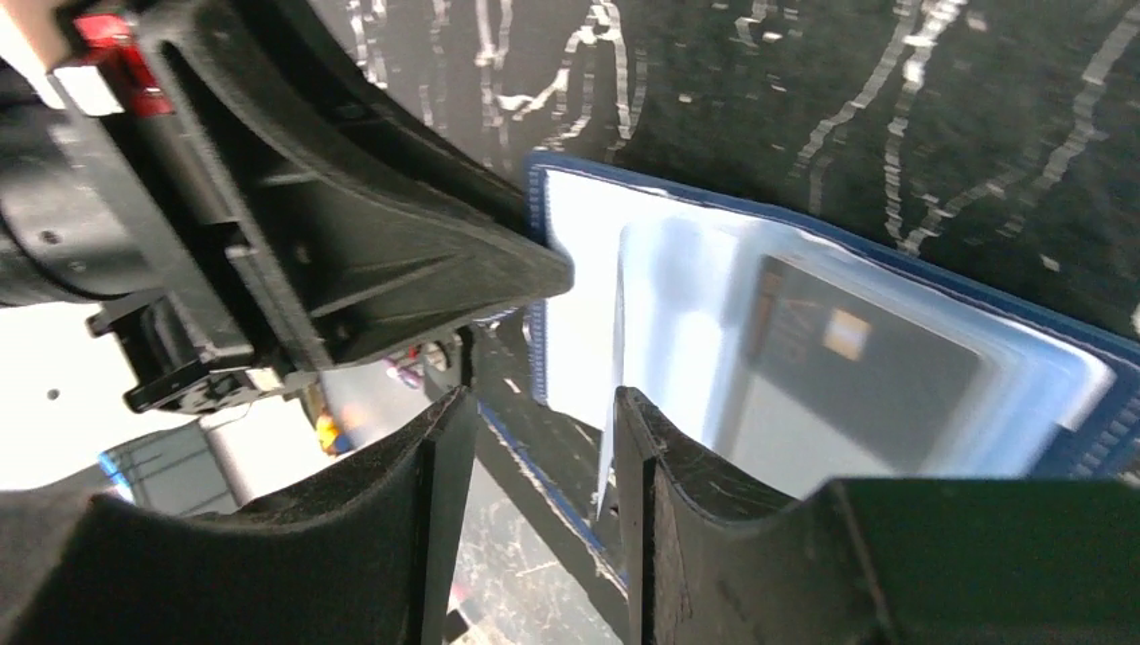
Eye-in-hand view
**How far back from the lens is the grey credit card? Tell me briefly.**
Close to 13.4cm.

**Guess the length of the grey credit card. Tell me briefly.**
I'd guess 4.9cm.

